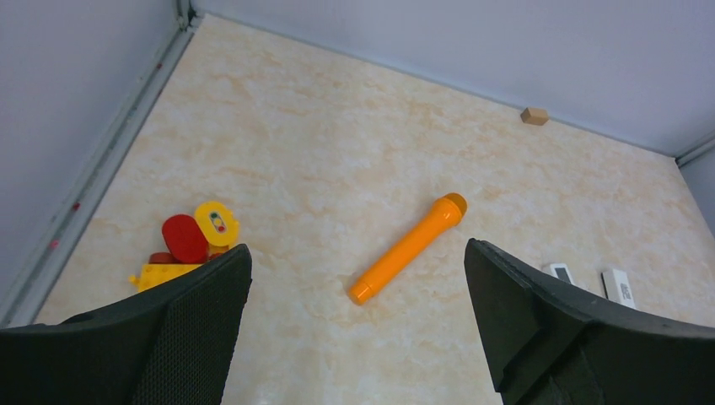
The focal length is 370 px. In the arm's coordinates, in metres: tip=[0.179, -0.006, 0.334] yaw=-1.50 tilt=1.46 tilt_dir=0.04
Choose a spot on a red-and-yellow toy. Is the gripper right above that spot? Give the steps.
Red-and-yellow toy: at (200, 235)
Where the gripper would land: (283, 373)
Gap right in the picture: about -0.118 m
Gap up in the picture: about 0.137 m
Picture right, in the arm's axes = (cos(yaw), sin(yaw)) = (cos(-1.50), sin(-1.50)) = (0.071, -0.997)
Picture up, in the arm's axes = (-sin(yaw), cos(yaw)) = (0.997, 0.071)
Move = gap right * picture right + gap up * picture up = -0.118 * (0.071, -0.997) + 0.137 * (0.997, 0.071) = (0.128, 0.127) m
Target = tip + move = (0.179, -0.006) + (0.128, 0.127) = (0.307, 0.121) m
Length of the move = sqrt(0.128^2 + 0.127^2) = 0.180 m
Lined up (within 0.02 m)? 0.180 >= 0.02, so no
